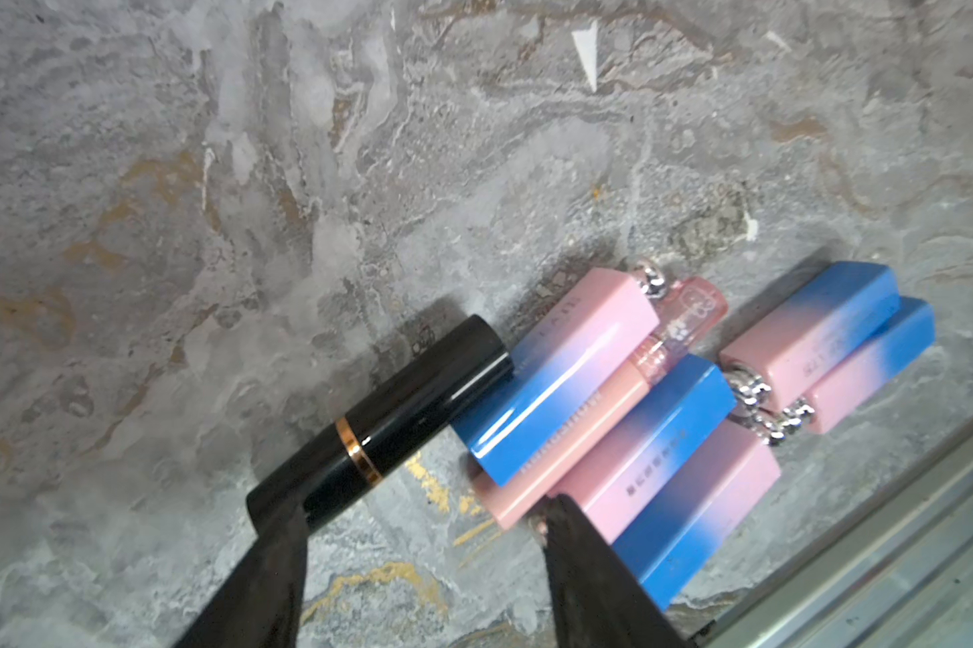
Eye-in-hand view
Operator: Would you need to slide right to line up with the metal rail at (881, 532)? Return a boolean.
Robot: True
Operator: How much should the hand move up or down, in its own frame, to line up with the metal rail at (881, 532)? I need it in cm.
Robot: 12.1 cm down.
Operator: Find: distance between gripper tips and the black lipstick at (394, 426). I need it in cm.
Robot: Approx. 2.4 cm.
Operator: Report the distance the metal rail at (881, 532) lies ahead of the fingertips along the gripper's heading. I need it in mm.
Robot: Approx. 76 mm.
